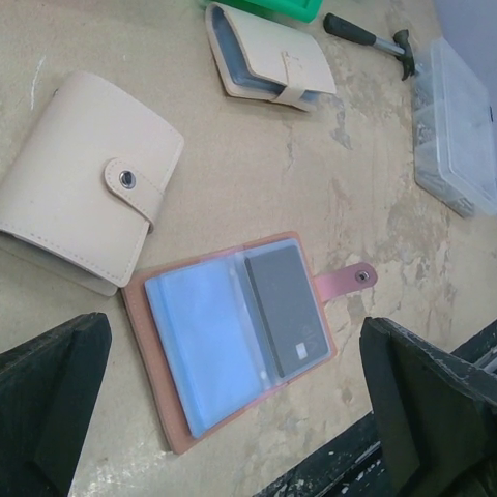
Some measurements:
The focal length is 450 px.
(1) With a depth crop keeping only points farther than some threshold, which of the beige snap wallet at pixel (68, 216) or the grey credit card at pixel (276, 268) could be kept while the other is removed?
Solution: the grey credit card
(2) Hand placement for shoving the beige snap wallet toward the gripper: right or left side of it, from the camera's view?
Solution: left
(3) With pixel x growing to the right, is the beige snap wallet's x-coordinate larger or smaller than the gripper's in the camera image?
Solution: smaller
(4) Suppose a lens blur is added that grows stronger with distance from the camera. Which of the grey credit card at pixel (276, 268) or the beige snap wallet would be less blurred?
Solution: the beige snap wallet
